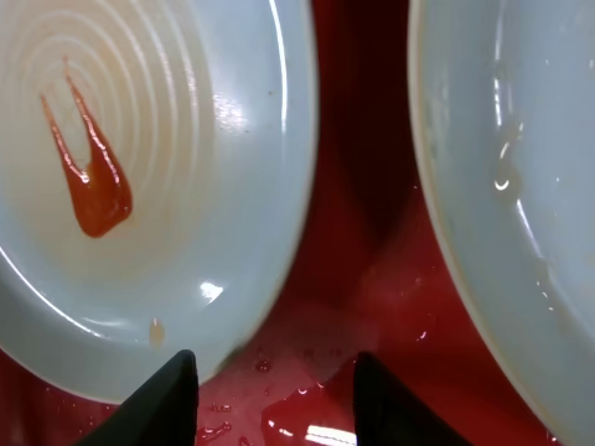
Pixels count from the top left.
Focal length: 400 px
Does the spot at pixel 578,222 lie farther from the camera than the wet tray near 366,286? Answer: No.
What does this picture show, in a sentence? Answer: It shows a close view of two whitish dishes on a wet red surface, with a gripper's dark fingertips in front.
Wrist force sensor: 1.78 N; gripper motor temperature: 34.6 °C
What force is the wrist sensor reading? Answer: The wrist force sensor reads 1.78 N.
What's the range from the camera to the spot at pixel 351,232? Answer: Around 10.5 centimetres.
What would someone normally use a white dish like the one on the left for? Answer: It is normally used for holding or serving food.
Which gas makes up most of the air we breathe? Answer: Nitrogen
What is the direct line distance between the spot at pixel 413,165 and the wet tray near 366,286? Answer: Around 3.3 centimetres.
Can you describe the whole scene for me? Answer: Two pale, rounded dishes sit on a shiny, wet red surface. The one on the left has a reddish-orange smear of sauce-like liquid on it. Two dark gripper fingers reach in from the bottom edge.
